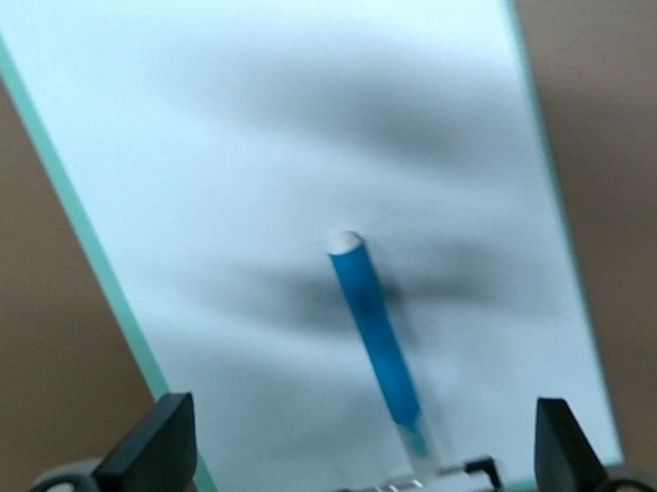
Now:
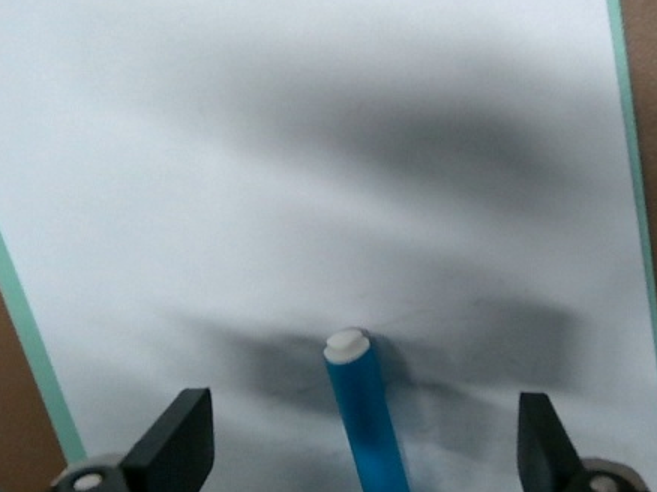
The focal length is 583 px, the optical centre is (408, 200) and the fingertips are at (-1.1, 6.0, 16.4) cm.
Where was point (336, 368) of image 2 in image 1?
[338, 257]
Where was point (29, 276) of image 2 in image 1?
[105, 233]
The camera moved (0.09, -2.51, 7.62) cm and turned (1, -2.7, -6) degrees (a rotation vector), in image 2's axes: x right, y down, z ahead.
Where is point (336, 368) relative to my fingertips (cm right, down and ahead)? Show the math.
Match in image 1: (338, 257)
Lens distortion: small
Without the rotation = (338, 257) rotated by (-1, 2.7, 6) degrees = (360, 261)
Disparity in y = 261 − 368 = -107 px
Pixels from centre = 261 − 200 = 61 px
Depth = (focal length × move down − pixels from centre × move ahead) / disparity = (583 × (-2.51) − 61 × 7.62) / (-107) = (-1463.33 − 464.82) / (-107) = -1928.15 / (-107) = 18.0 cm
Right of the camera = (x − centre x) × depth / focal length = (336 − 408) × 18.0 / 583 = -2.2 cm
Down from the camera = (y − centre y) × depth / focal length = (368 − 200) × 18.0 / 583 = 5.2 cm
From the fingertips = (right, down, depth) − fingertips = (-2.2, 5.2, 18.0) − (-1.1, 6.0, 16.4) = (-1.1, -0.8, 1.6) cm
If I closed now, would that point be between the fingertips? no
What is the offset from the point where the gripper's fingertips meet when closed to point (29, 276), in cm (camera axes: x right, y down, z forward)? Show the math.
Match in image 1: (105, 233)
Lens distortion: small
Without the rotation = (105, 233) rotated by (-1, 2.7, 6) degrees = (137, 213)
Disparity in x = 137 − 29 = 108 px
Pixels from centre = 137 − 408 = -271 px
Depth = (focal length × move right − pixels from centre × move ahead) / disparity = (583 × 0.09 − (-271) × 7.62) / 108 = (52.47 − (-2065.02)) / 108 = 2117.49 / 108 = 19.6 cm
Right of the camera ≈ -12.9 cm
Down from the camera ≈ 2.6 cm
From the fingertips = (right, down, depth) − fingertips = (-12.9, 2.6, 19.6) − (-1.1, 6.0, 16.4) = (-11.8, -3.4, 3.2) cm
If I closed now, would that point be between the fingertips? no
